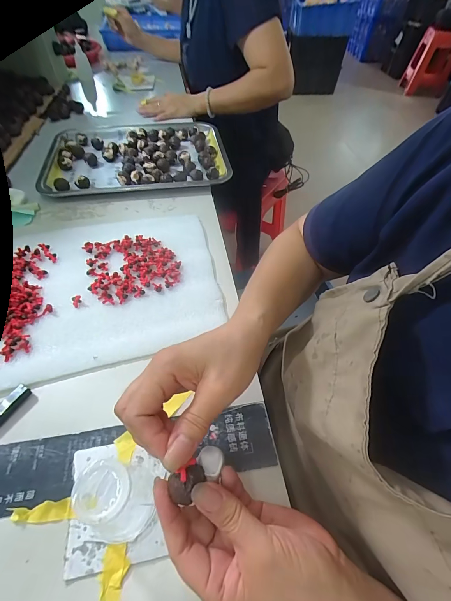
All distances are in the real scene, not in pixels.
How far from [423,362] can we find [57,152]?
69.2 centimetres

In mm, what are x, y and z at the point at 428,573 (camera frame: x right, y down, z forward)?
(122, 164, 175)

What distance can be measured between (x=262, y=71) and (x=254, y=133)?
181 millimetres

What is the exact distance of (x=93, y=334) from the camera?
348mm

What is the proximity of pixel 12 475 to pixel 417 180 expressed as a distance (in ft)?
1.337

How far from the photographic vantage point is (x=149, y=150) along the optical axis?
1.910 ft

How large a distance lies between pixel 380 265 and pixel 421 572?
0.654 feet

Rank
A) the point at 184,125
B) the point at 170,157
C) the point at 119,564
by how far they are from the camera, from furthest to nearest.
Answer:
the point at 184,125 → the point at 170,157 → the point at 119,564

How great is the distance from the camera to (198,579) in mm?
180

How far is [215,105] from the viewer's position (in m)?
0.730

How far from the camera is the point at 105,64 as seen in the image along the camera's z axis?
983 millimetres

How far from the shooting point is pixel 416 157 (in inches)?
8.21

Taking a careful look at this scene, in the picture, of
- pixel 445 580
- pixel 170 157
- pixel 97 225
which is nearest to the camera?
pixel 445 580

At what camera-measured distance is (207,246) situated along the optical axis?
447 mm

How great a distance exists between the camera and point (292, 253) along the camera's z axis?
1.075ft

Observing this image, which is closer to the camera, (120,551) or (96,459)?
(120,551)

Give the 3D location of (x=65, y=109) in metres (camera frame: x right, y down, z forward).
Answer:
(-0.405, -0.482, 0.737)

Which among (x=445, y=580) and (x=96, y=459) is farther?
(x=96, y=459)

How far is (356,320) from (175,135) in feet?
1.970

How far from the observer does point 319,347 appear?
0.242 m

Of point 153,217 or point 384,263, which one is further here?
point 153,217

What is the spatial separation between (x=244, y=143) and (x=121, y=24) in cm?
55.8

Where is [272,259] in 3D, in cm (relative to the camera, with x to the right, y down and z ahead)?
(5.2, -4.6, 32.1)
